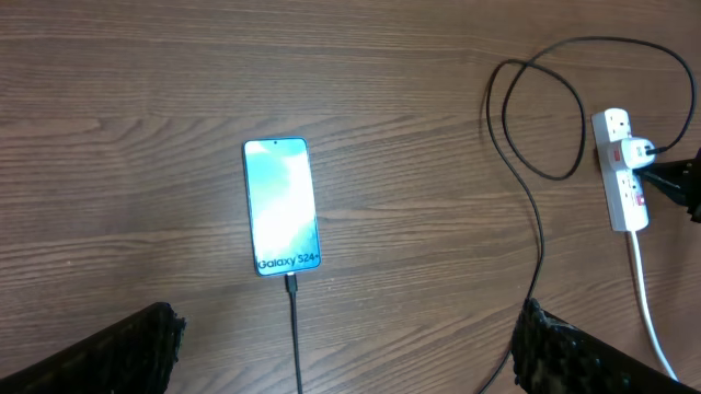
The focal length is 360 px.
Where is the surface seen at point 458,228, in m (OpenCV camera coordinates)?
(0.150, 0.043, 0.500)

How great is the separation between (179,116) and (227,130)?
0.173 ft

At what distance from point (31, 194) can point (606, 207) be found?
791mm

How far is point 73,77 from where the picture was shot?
0.365 m

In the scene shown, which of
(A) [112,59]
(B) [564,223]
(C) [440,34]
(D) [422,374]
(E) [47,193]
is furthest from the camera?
(B) [564,223]

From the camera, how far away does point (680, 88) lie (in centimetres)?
70.3

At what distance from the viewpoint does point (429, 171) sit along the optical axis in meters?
0.494

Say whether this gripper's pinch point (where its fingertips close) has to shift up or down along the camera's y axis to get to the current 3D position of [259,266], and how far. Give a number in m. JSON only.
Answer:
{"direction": "down", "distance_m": 0.043}

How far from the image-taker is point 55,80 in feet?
1.180

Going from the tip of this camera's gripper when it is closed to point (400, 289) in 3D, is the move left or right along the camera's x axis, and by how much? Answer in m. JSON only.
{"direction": "right", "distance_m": 0.064}

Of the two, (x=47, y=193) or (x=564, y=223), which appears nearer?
(x=47, y=193)

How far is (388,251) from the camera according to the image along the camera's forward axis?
462mm

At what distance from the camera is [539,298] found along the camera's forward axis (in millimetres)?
536

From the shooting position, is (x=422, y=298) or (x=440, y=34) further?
(x=440, y=34)

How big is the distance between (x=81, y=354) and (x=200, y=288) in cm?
34.6

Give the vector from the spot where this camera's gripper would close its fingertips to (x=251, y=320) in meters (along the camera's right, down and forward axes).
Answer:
(-0.112, 0.104, 0.304)

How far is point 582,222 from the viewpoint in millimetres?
579

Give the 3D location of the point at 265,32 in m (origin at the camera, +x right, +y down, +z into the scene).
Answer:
(-0.106, -0.204, 0.437)

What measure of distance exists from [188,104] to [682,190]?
2.318 ft

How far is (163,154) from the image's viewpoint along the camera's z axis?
386 millimetres

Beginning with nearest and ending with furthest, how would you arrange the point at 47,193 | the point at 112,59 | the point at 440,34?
the point at 47,193 → the point at 112,59 → the point at 440,34

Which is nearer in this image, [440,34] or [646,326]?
[440,34]

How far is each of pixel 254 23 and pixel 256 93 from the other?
0.089 m

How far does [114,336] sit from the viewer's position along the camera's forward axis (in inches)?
2.87

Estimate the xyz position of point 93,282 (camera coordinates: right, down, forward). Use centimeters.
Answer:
(-25.9, 8.6, 35.4)

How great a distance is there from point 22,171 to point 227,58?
23.5 cm

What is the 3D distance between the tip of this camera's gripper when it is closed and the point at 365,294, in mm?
362
